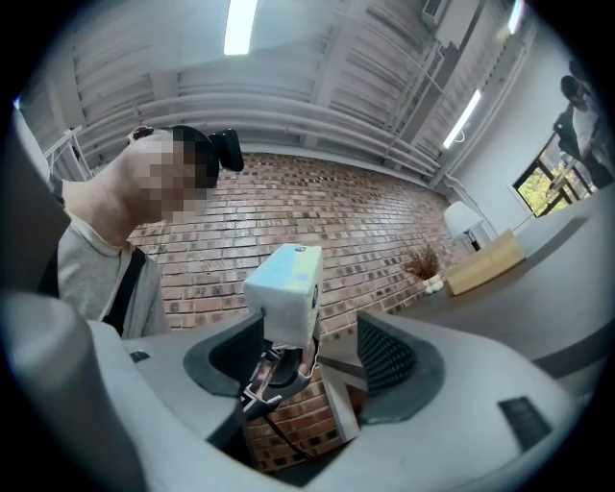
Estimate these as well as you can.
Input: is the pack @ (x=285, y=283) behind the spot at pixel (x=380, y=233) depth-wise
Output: no
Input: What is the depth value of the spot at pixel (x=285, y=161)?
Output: ~122.2 cm
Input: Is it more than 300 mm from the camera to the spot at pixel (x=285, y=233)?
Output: yes
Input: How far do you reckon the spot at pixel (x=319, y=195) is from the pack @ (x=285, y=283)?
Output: ~100.0 cm
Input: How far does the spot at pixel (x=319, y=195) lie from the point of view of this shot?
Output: ~104.6 cm
